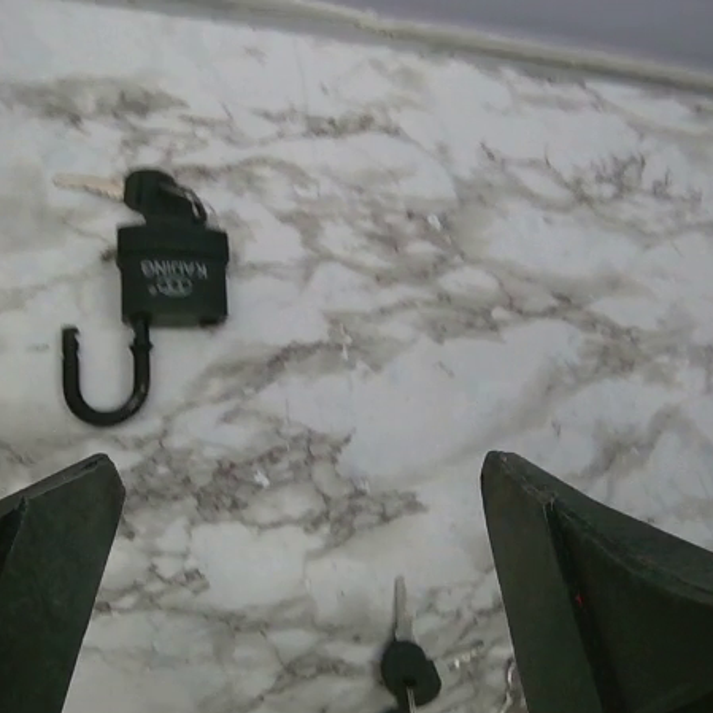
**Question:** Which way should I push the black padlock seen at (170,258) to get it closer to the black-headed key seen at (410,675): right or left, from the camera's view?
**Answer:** Right

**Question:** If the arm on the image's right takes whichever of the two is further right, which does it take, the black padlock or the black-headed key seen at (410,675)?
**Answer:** The black-headed key

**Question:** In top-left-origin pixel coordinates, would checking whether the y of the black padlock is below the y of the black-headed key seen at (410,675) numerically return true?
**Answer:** Yes

